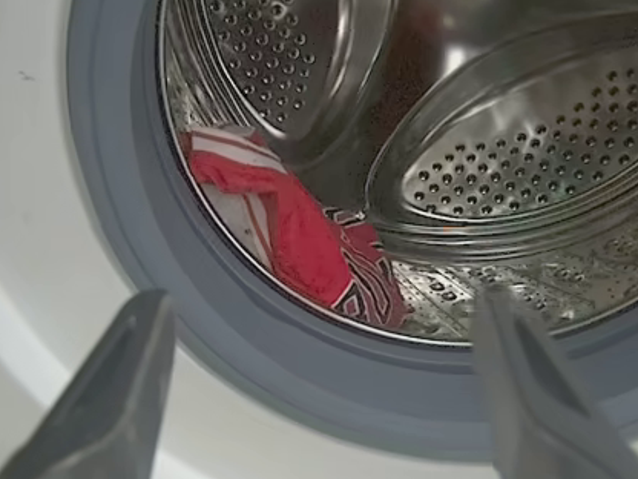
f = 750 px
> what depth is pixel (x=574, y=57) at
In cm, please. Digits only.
66.7
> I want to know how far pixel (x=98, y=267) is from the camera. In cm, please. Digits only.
38.0
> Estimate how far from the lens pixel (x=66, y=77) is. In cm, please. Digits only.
33.1
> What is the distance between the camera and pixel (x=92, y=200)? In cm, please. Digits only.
35.6
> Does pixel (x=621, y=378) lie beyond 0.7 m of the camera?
no
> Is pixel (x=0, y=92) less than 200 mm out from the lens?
no
